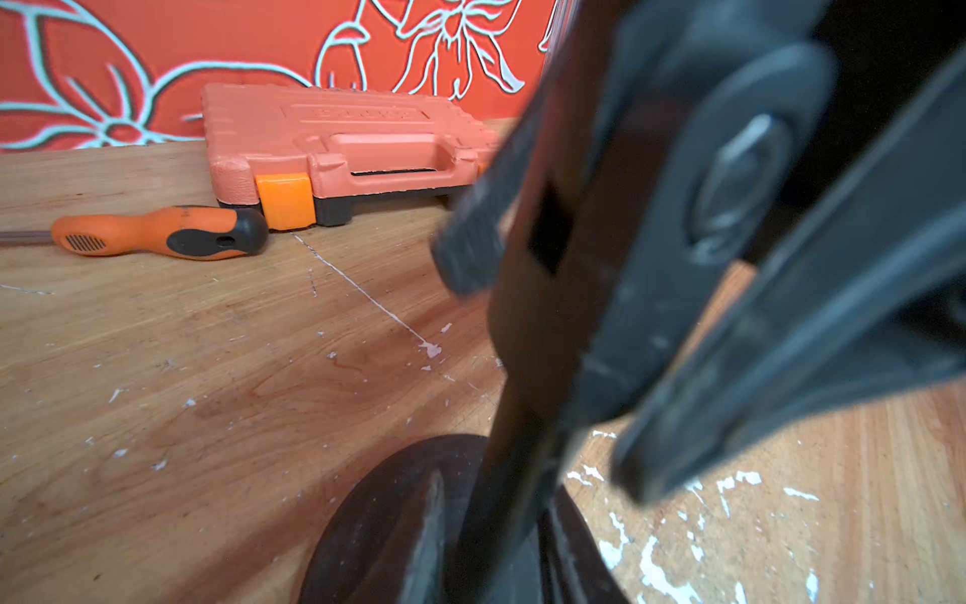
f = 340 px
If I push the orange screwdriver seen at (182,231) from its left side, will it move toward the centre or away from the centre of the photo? Toward the centre
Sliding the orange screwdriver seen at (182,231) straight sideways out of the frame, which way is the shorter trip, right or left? Left
